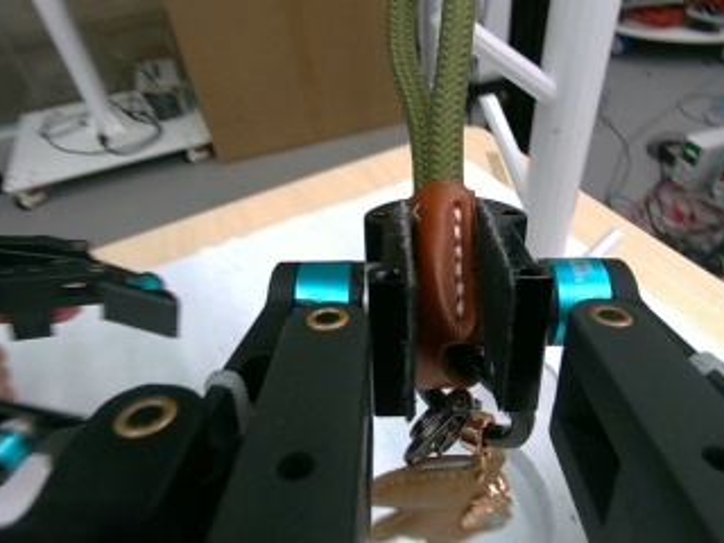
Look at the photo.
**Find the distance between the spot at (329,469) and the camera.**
5.0 centimetres or so.

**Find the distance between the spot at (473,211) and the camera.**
10.1 centimetres or so.

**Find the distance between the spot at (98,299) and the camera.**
24.5 centimetres or so.

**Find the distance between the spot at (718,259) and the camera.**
124.1 centimetres or so.

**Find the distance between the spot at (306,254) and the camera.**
40.6 centimetres or so.

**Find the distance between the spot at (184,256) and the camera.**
43.4 centimetres or so.

